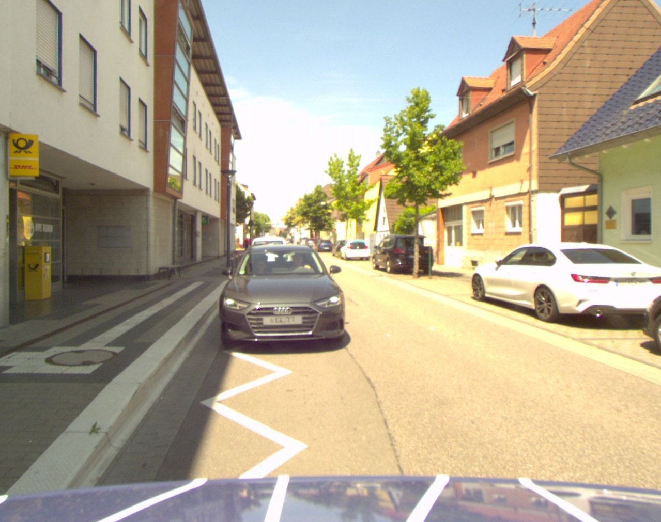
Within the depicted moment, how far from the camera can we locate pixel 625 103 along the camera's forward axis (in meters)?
14.1

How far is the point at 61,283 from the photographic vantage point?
47.1 feet

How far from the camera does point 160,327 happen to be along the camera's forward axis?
782 centimetres

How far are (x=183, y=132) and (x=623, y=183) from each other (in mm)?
14434

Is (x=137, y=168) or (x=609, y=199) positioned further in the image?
(x=609, y=199)

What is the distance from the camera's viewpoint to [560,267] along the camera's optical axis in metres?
8.85

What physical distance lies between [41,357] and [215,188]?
85.7ft

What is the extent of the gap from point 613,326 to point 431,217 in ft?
71.8

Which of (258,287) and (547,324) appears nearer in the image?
(258,287)

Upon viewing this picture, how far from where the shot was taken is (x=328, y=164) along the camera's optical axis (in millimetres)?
35960

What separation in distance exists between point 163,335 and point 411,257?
1427 cm

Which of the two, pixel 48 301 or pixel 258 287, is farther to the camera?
pixel 48 301

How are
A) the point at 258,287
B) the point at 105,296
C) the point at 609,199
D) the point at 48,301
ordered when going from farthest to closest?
the point at 609,199
the point at 105,296
the point at 48,301
the point at 258,287

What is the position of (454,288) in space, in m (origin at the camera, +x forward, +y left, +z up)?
(15.62, -3.85, -0.87)

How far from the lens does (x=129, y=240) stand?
14.7m

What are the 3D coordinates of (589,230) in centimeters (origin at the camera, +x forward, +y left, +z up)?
(1675, -856, 107)

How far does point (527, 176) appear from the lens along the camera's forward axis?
723 inches

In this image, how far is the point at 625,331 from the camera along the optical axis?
896 centimetres

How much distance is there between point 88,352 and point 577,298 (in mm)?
7604

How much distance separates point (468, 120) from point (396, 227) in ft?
37.4

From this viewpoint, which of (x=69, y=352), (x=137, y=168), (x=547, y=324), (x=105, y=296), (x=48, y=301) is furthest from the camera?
(x=137, y=168)

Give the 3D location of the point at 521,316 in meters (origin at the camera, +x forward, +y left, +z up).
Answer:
(10.36, -3.91, -1.15)

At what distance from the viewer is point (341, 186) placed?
1423 inches
